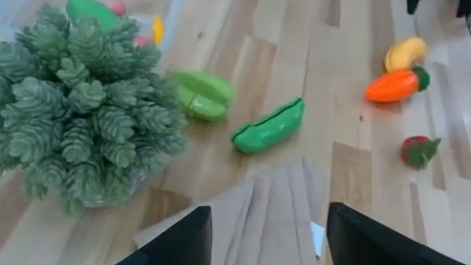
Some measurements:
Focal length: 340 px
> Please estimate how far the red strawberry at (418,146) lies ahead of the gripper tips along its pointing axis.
25.8 cm
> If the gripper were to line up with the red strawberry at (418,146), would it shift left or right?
Right
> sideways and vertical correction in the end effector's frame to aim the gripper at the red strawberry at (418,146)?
Right: 18.8 cm, then down: 5.7 cm
